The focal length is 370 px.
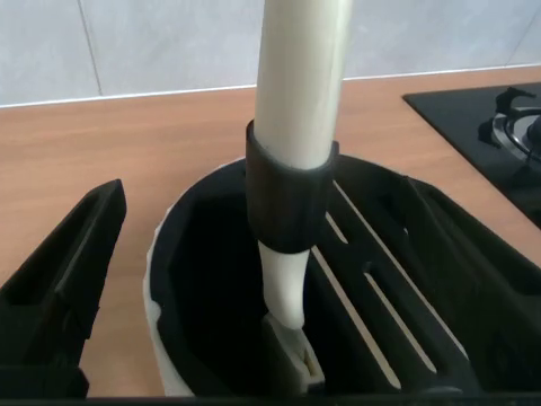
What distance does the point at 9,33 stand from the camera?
50.4 centimetres

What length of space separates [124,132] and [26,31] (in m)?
0.21

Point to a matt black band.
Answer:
(291, 191)

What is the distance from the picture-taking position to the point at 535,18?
0.81 m

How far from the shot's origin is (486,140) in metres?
0.62

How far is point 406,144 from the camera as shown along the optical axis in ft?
1.97

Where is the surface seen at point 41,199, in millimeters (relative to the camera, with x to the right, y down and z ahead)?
(-268, -5, 404)

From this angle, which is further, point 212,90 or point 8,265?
point 212,90

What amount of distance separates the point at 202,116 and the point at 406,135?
332 millimetres

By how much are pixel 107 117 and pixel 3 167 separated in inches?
6.41

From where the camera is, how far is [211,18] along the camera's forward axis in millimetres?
584

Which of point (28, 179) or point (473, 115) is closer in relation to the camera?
point (28, 179)

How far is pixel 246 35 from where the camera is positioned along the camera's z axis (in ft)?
2.04

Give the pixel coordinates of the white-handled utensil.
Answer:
(300, 79)

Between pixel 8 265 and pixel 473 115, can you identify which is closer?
pixel 8 265

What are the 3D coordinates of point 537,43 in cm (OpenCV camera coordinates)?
(58.7, -35.3, 86.7)

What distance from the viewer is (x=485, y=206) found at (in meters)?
0.51

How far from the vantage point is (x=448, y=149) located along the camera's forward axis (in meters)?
0.60

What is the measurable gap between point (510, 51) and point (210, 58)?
2.214 feet
